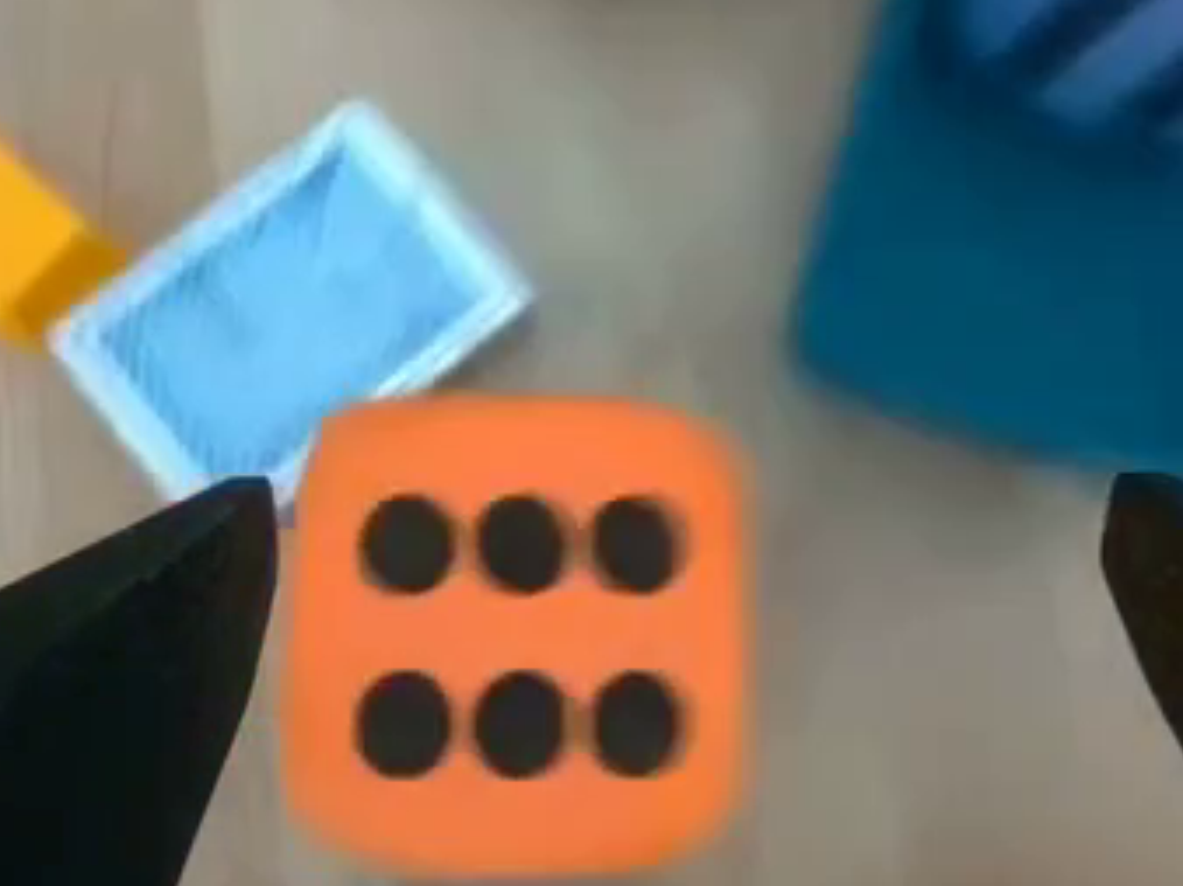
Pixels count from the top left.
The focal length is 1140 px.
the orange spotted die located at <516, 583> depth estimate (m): 0.190
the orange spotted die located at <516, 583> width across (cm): 7.7
